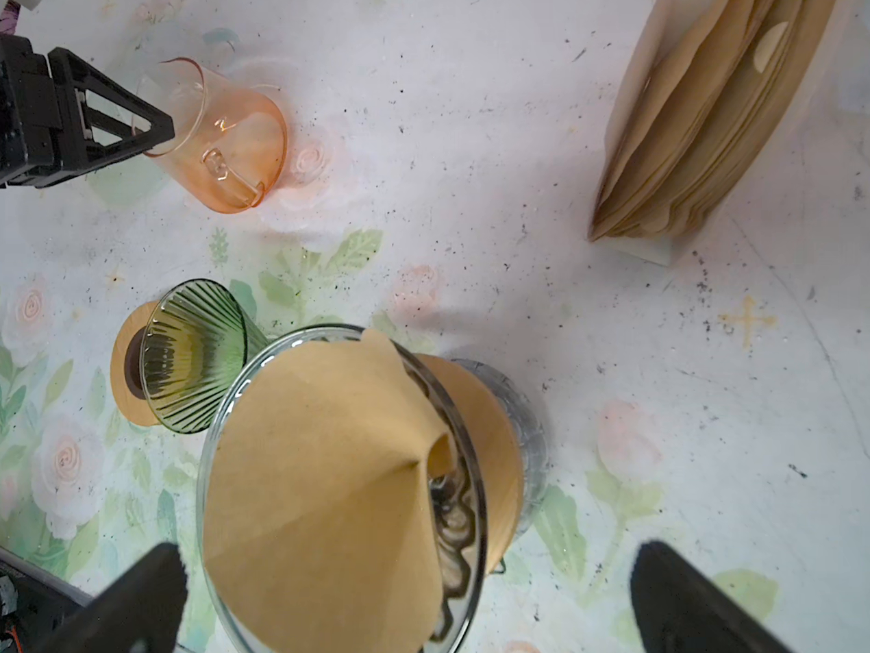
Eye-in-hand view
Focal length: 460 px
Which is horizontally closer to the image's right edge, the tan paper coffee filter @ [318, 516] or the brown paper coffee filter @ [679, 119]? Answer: the brown paper coffee filter
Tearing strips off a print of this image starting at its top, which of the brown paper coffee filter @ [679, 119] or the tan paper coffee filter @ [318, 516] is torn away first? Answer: the brown paper coffee filter
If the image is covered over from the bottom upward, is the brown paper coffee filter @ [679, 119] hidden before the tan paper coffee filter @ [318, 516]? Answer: no
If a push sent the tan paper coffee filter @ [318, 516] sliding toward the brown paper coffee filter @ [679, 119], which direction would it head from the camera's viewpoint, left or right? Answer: right
